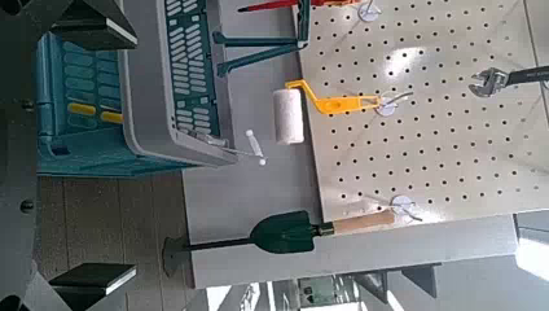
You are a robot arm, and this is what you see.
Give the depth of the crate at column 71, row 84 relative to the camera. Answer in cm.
around 19.5 centimeters
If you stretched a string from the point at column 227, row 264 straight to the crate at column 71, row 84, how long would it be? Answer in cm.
around 44.1 centimeters
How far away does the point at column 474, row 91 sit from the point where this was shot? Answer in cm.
around 41.5 centimeters
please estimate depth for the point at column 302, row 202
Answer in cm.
around 52.8 centimeters
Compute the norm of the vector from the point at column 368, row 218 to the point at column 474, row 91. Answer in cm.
around 24.8 centimeters
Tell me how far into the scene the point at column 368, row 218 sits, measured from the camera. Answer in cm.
around 40.9 centimeters
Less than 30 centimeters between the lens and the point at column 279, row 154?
no
